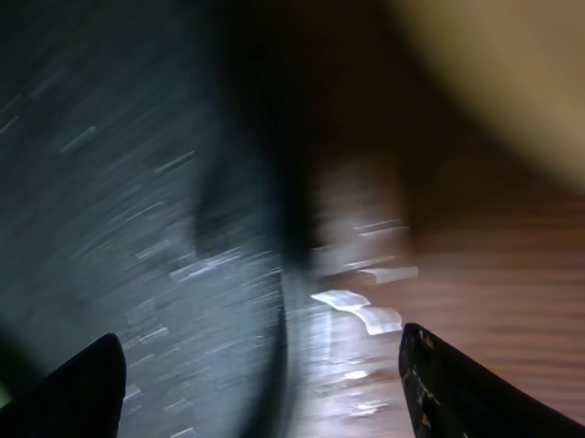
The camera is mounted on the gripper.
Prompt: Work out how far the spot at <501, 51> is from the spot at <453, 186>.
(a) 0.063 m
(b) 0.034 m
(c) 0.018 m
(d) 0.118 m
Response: b

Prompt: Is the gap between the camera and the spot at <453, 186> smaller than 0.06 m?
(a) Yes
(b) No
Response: b

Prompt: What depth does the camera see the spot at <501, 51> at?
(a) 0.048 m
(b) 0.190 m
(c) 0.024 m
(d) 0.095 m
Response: d

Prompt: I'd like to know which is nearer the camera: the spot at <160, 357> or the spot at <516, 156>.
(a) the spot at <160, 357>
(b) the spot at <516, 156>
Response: b

